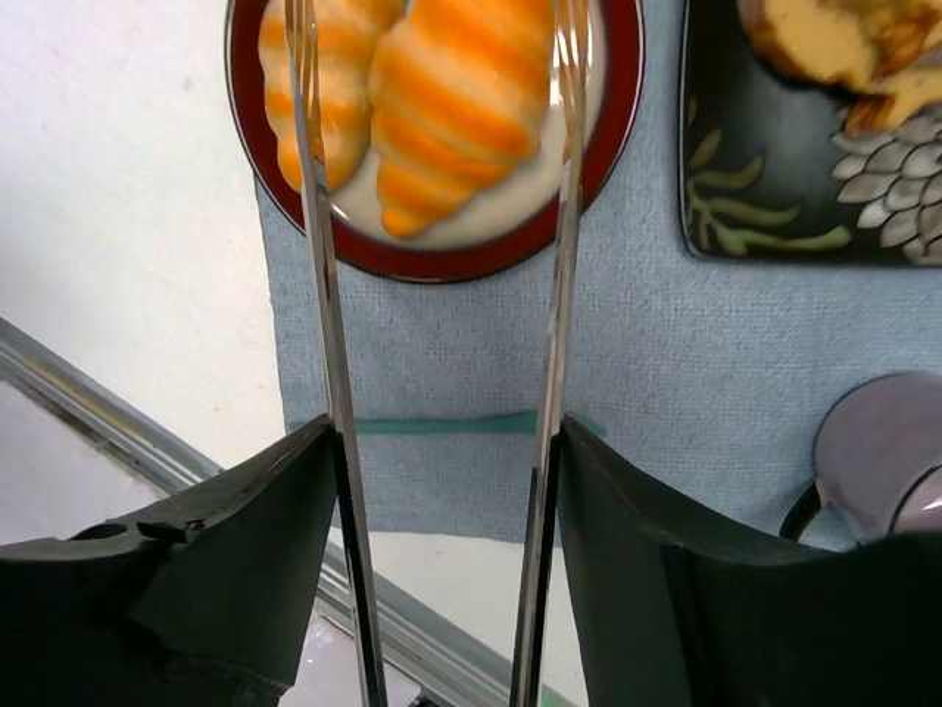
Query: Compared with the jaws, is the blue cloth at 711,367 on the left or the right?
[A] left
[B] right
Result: [B] right
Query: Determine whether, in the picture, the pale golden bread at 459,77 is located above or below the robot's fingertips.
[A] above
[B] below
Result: [A] above
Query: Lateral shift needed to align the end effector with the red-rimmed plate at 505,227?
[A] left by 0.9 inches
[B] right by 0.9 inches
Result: [B] right by 0.9 inches
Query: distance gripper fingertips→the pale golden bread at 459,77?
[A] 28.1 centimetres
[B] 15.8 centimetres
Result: [B] 15.8 centimetres
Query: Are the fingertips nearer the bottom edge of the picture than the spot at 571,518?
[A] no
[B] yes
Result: [A] no
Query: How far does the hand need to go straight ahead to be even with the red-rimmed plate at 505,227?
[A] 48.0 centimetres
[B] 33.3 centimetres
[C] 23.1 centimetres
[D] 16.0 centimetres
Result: [D] 16.0 centimetres
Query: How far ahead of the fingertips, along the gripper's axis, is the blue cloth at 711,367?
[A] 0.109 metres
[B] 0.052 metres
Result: [A] 0.109 metres
